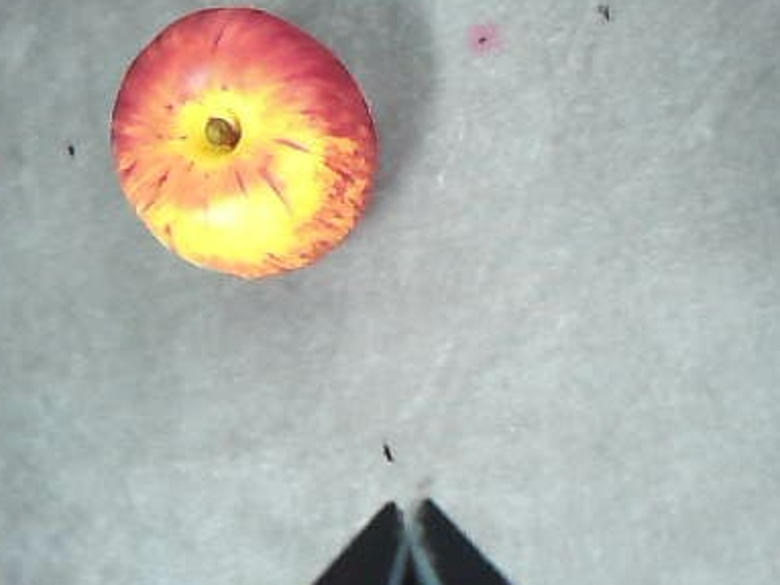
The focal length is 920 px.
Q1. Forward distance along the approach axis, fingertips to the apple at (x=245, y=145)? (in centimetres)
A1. 13.9 centimetres.

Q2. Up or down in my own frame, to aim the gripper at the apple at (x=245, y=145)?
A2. Up.

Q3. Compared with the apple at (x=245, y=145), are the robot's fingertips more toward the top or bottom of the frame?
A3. Bottom.

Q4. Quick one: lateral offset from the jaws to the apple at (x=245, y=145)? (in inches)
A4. 1.8 inches to the left.

